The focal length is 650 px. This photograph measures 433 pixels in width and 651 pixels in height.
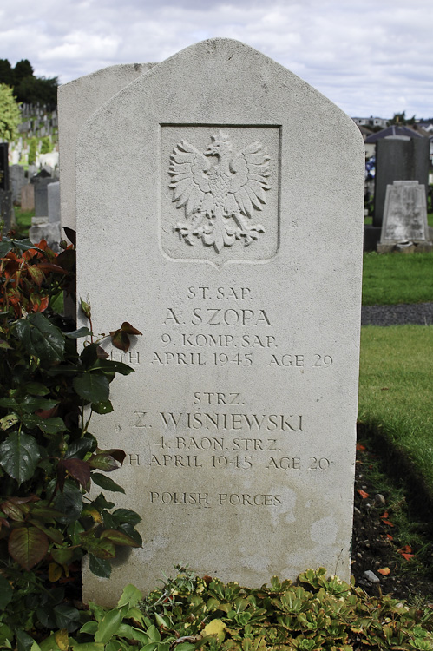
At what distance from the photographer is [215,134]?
2.66 m

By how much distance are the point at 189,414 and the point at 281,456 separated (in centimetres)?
44

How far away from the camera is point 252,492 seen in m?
2.88

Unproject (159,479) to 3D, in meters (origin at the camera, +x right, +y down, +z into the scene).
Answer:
(-0.25, 0.68, 2.87)

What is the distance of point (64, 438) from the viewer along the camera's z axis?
8.12 feet

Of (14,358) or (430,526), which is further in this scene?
(430,526)

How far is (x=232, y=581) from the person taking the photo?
290cm

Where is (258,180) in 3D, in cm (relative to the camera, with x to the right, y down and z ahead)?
(17, -60, 268)

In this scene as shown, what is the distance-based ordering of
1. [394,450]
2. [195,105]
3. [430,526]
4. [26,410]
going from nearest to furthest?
1. [26,410]
2. [195,105]
3. [430,526]
4. [394,450]

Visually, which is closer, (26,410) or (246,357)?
(26,410)

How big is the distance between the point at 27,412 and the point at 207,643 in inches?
44.4

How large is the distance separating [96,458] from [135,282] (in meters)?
0.75

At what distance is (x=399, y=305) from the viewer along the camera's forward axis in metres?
9.22

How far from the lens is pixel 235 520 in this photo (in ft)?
9.48

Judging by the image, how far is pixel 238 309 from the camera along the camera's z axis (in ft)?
9.04

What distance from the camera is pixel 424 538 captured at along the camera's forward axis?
334 cm

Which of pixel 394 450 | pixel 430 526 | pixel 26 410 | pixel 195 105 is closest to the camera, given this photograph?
pixel 26 410

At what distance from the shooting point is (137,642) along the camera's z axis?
2480 millimetres

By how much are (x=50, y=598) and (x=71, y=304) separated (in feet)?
4.70

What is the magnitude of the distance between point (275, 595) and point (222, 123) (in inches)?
78.1

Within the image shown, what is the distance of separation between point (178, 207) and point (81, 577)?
1774mm

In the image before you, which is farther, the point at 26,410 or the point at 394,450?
the point at 394,450

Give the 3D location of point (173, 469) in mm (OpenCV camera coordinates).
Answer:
(-191, 632, 2865)
